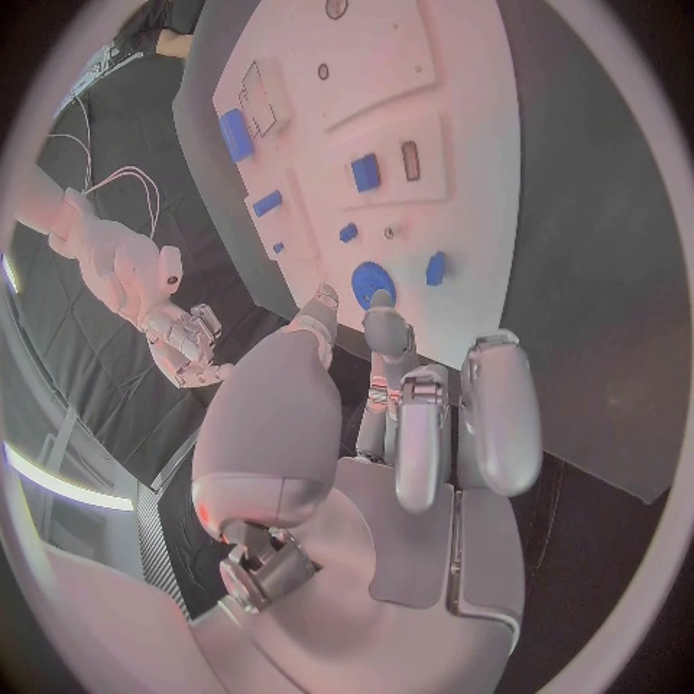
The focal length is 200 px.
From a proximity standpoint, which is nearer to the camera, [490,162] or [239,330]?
[490,162]

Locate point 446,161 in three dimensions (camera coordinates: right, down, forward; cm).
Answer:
(6.4, -10.1, 9.9)

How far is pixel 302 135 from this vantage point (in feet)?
0.504

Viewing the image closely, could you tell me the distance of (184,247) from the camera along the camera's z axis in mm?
715

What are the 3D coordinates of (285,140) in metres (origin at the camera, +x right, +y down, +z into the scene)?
(-0.073, -0.190, 0.169)

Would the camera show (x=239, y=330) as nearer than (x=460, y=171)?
No

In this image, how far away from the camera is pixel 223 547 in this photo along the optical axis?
0.594 m

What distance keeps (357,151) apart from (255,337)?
1.303 metres

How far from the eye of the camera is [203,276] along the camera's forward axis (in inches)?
33.58

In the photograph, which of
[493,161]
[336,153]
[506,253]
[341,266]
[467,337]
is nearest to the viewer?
[493,161]

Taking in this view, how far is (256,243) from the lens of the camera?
1.251 ft

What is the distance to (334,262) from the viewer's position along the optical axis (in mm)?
255

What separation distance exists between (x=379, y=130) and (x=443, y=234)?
82 mm

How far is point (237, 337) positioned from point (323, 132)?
4.103 feet

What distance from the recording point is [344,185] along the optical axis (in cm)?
16.1

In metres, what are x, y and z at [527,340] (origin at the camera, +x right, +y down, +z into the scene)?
(0.167, -0.007, 0.140)

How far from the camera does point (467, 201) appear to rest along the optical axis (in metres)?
0.110

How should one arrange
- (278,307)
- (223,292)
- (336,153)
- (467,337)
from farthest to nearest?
(223,292), (278,307), (467,337), (336,153)

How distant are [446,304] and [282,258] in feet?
0.856

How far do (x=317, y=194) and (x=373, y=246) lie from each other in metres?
0.082

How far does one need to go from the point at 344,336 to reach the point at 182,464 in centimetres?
126.4

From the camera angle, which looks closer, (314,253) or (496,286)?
(496,286)

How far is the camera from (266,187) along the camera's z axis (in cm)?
22.2
